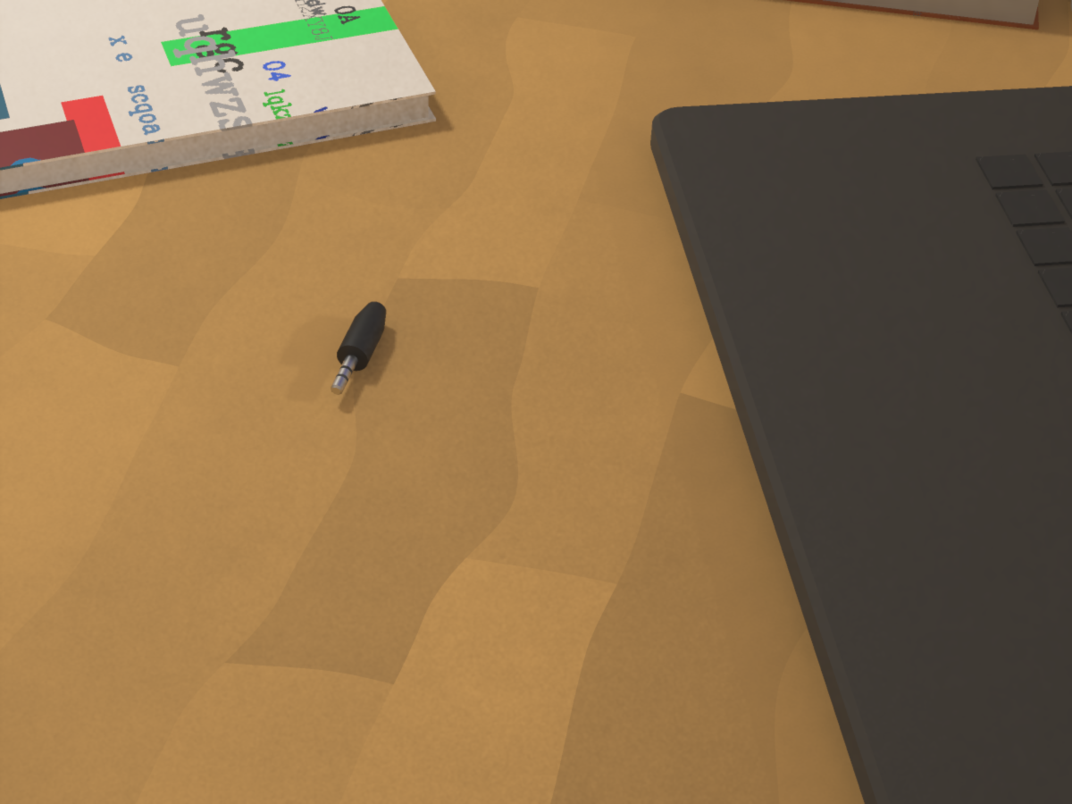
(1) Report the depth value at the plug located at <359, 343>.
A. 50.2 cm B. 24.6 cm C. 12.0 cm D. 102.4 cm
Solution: A
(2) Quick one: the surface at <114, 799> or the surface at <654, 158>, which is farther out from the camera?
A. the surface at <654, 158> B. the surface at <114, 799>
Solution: A
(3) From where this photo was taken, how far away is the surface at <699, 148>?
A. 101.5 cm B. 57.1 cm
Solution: B
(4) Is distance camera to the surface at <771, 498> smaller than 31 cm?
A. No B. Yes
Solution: A
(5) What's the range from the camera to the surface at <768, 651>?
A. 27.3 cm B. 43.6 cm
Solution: B
